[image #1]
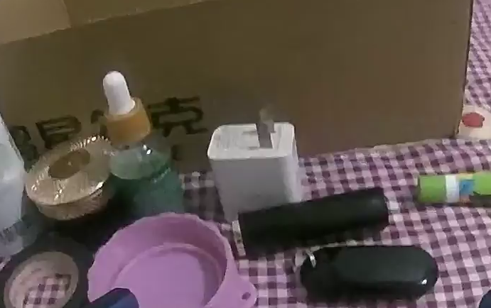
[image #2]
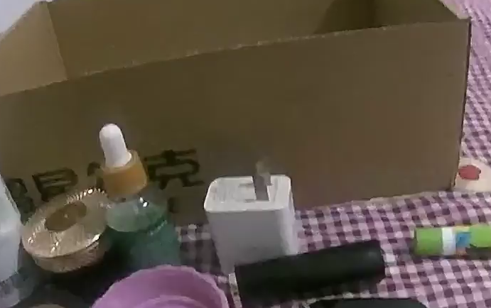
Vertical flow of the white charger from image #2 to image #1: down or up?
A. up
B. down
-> A
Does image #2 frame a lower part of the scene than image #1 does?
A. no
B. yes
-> A
